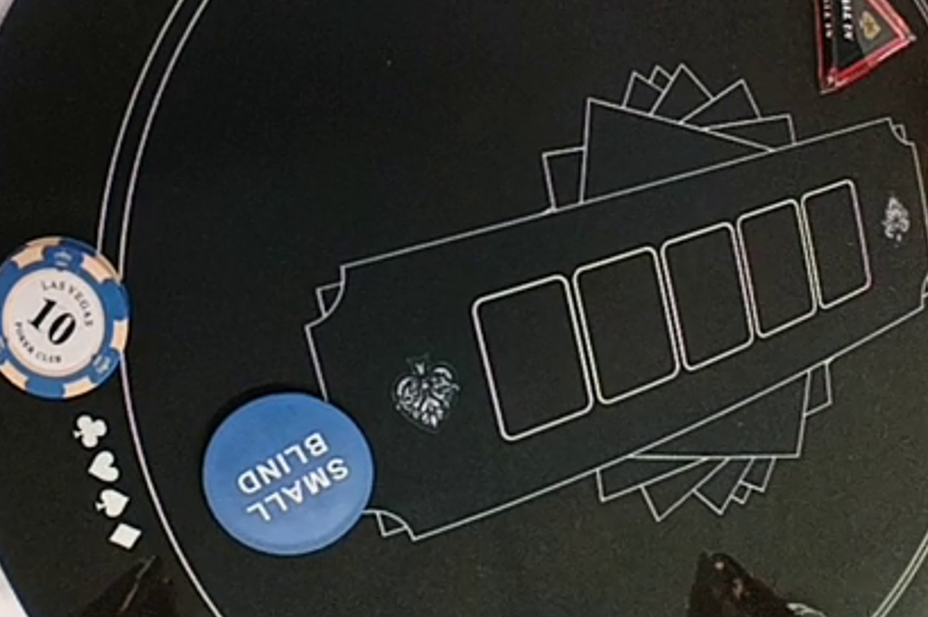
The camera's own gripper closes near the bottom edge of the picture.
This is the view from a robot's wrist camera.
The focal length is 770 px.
Pointing the fingers straight at the red-edged triangular marker calls for a shift of 18.4cm right and 3.6cm up.
Taken left-right from the claw, the chip located at (55, 305) is located 9.7cm left.
Only counting the approach direction, the red-edged triangular marker is forward of the fingertip plane by 22.9cm.
The approach-axis offset between the TCP and the chip located at (55, 305) is 9.2cm.
